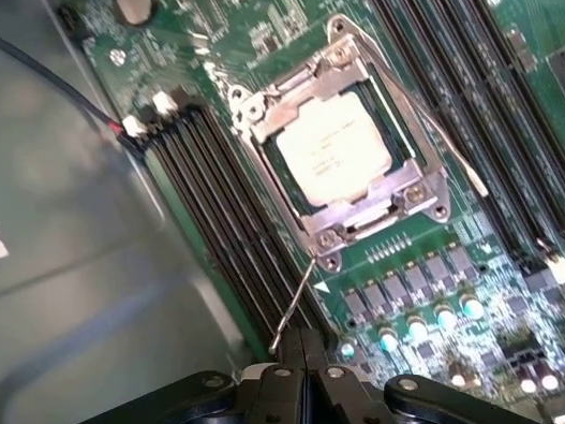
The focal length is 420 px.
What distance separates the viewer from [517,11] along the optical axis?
17.3 centimetres

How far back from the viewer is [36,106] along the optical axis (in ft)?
0.585

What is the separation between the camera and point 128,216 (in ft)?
0.650

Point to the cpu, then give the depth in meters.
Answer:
(335, 150), 0.192 meters

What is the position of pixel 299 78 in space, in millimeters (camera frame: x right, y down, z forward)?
(8, -60, 194)

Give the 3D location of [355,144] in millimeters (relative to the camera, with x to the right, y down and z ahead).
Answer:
(32, -30, 189)

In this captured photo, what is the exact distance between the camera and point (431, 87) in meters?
0.180

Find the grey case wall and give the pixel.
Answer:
(43, 284)

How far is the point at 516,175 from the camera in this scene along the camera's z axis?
178 mm

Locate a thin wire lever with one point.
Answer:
(296,300)

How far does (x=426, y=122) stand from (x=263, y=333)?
13.2 centimetres

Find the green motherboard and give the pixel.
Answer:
(484, 284)

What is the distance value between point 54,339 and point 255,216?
0.354 ft

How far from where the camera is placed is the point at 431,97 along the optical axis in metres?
0.182

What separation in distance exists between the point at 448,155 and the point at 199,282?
0.138 m

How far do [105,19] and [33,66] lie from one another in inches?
2.04

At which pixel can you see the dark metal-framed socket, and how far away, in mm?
[355, 218], 196 mm

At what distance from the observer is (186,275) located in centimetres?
21.7

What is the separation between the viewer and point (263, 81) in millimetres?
203

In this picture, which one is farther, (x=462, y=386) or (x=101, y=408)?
(x=462, y=386)

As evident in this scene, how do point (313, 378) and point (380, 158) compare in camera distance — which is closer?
point (313, 378)

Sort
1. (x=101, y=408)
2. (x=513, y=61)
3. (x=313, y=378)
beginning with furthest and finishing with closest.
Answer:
1. (x=513, y=61)
2. (x=101, y=408)
3. (x=313, y=378)
